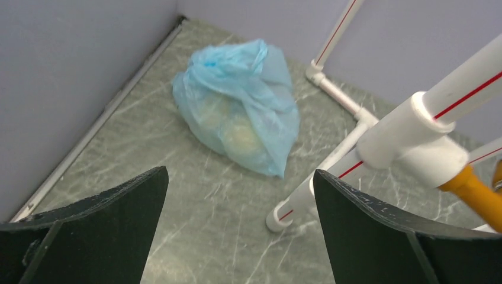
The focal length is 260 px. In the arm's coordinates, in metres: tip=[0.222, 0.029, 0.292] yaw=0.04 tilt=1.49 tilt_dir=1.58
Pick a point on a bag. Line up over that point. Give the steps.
Bag: pixel (243, 101)
Going straight down, the gripper lands at: (189, 258)
Gap right in the picture ≈ 0.039 m
Gap up in the picture ≈ 0.202 m
Picture right, in the arm's axes = (cos(yaw), sin(yaw)) = (cos(0.04), sin(0.04)) = (0.999, 0.040)
Picture up, in the arm's axes = (-sin(yaw), cos(yaw)) = (-0.040, 0.999)
Move = gap right * picture right + gap up * picture up = 0.039 * (0.999, 0.040) + 0.202 * (-0.040, 0.999) = (0.031, 0.203) m
Target = tip + move = (0.222, 0.029) + (0.031, 0.203) = (0.253, 0.232) m
Distance to move = sqrt(0.031^2 + 0.203^2) = 0.205 m
Already lined up (within 0.02 m)? 0.205 >= 0.02, so no
